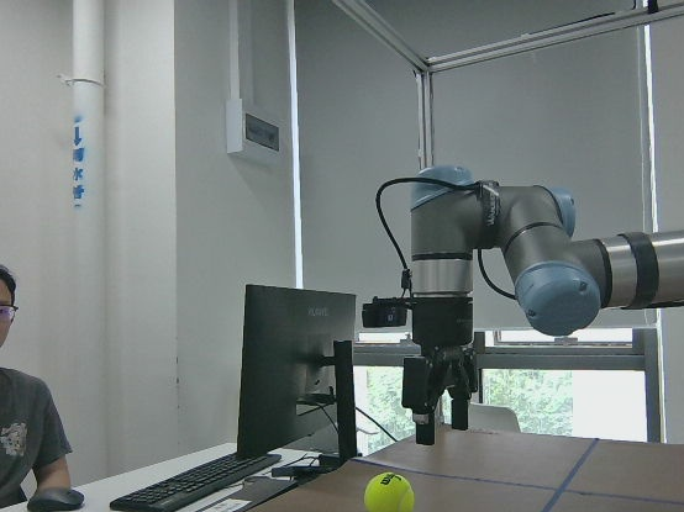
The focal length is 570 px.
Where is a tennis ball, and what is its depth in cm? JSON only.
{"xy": [388, 492], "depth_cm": 76.6}
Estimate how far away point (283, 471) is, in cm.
124.4
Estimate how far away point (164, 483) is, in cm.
129.3
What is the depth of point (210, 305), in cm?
248.3
